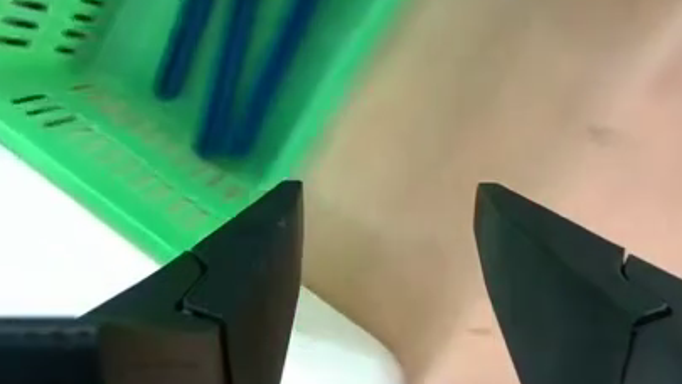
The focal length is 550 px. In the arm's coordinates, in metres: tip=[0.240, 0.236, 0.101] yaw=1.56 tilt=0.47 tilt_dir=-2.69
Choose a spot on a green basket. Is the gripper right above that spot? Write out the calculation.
Green basket: pixel (59, 34)
Where the gripper would land: (431, 191)
Error right in the image: about -0.129 m
Error up in the image: about 0.057 m
Image right, in the arm's axes = (cos(yaw), sin(yaw)) = (cos(1.56), sin(1.56)) = (0.011, 1.000)
Image up, in the arm's axes = (-sin(yaw), cos(yaw)) = (-1.000, 0.011)
Move = error right * image right + error up * image up = -0.129 * (0.011, 1.000) + 0.057 * (-1.000, 0.011) = (-0.058, -0.128) m
Goal = tip + move = (0.240, 0.236) + (-0.058, -0.128) = (0.182, 0.108) m
Length of the move = sqrt((-0.058)^2 + (-0.128)^2) = 0.141 m
Lined up (within 0.02 m)? 0.141 >= 0.02, so no
